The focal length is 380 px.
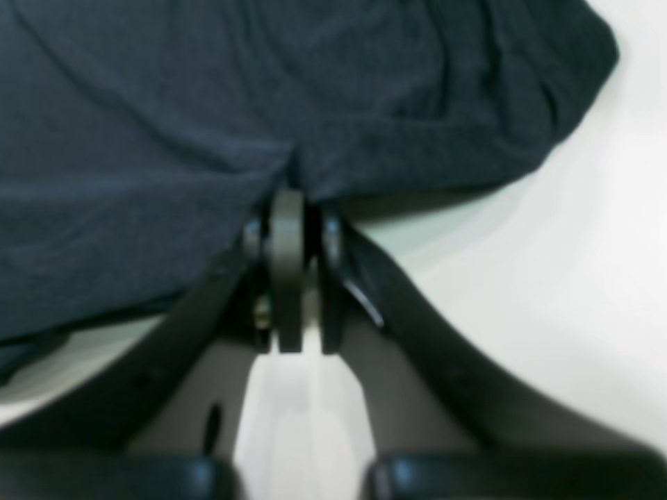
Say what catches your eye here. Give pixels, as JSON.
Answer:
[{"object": "T-shirt", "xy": [138, 139]}]

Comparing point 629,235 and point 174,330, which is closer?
point 174,330

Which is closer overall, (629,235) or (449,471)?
(449,471)

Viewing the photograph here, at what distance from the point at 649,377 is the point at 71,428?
149mm

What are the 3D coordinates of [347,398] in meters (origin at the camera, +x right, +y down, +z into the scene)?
(0.005, 0.056, 0.145)

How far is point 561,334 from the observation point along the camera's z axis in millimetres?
129

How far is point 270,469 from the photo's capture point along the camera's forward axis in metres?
0.148

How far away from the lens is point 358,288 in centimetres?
8.2

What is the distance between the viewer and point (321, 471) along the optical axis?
142 millimetres

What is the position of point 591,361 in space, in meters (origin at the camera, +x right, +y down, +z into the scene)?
(0.081, 0.035, 0.125)

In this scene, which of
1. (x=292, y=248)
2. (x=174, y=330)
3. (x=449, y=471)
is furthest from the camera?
(x=292, y=248)

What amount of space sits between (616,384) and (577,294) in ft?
0.094

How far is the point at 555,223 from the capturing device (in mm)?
137

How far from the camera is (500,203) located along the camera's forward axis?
0.468 feet

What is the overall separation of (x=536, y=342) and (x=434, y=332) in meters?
0.081

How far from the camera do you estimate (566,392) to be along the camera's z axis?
12.6 cm

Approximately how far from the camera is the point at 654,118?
0.135 metres
